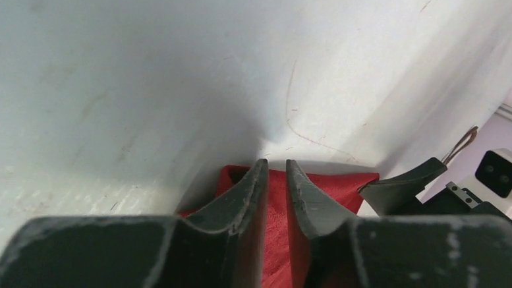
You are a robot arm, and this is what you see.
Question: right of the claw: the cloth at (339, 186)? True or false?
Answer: True

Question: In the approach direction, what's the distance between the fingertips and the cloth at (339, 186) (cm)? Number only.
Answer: 4

